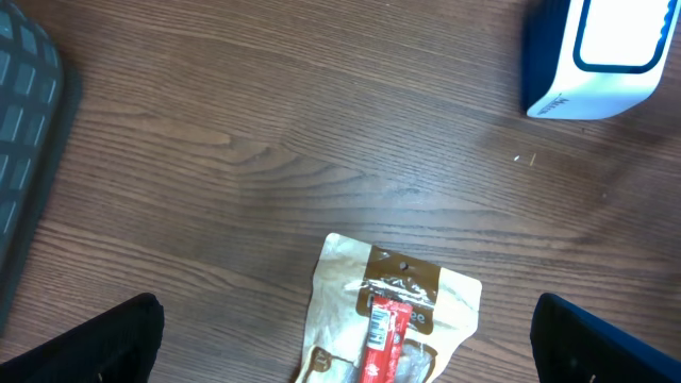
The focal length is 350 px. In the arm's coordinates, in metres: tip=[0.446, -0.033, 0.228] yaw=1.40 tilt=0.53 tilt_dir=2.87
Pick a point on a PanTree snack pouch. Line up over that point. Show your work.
PanTree snack pouch: pixel (363, 271)
Where the gripper would land: (326, 245)
Gap right in the image ≈ 0.035 m
Gap up in the image ≈ -0.023 m
Image right, in the arm's axes = (cos(yaw), sin(yaw)) = (cos(1.40), sin(1.40)) = (0.170, 0.985)
Image up, in the arm's axes = (-sin(yaw), cos(yaw)) = (-0.985, 0.170)
Move = gap right · image right + gap up · image up = 0.035 · (0.170, 0.985) + (-0.023) · (-0.985, 0.170) = (0.029, 0.031) m
Goal = tip + move = (0.446, -0.033) + (0.029, 0.031) = (0.475, -0.002) m
Distance to move = √(0.029² + 0.031²) = 0.042 m
Lined up to begin with (within 0.02 m)? 0.042 ≥ 0.02, so no
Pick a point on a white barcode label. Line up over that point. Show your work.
White barcode label: pixel (379, 322)
Where the gripper would land: (326, 245)
Gap right in the image ≈ 0.048 m
Gap up in the image ≈ -0.066 m
Image right, in the arm's axes = (cos(yaw), sin(yaw)) = (cos(1.40), sin(1.40)) = (0.170, 0.985)
Image up, in the arm's axes = (-sin(yaw), cos(yaw)) = (-0.985, 0.170)
Move = gap right · image right + gap up · image up = 0.048 · (0.170, 0.985) + (-0.066) · (-0.985, 0.170) = (0.073, 0.036) m
Goal = tip + move = (0.446, -0.033) + (0.073, 0.036) = (0.519, 0.003) m
Distance to move = √(0.073² + 0.036²) = 0.081 m
Lined up to begin with (within 0.02 m)? 0.081 ≥ 0.02, so no
